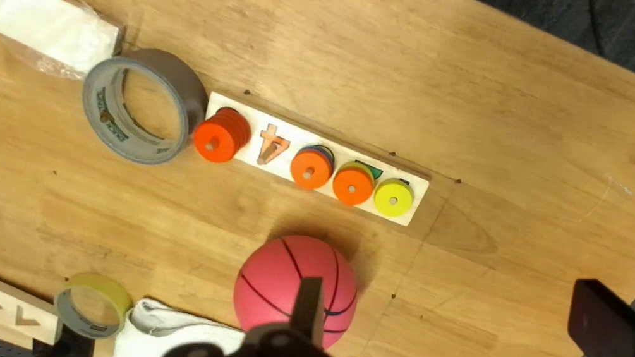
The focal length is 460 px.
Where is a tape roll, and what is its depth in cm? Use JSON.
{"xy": [130, 141], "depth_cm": 42.0}
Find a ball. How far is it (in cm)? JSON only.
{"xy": [296, 256], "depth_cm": 41.5}
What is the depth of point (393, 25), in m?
0.378
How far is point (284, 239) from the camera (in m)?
0.435
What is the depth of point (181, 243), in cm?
51.1
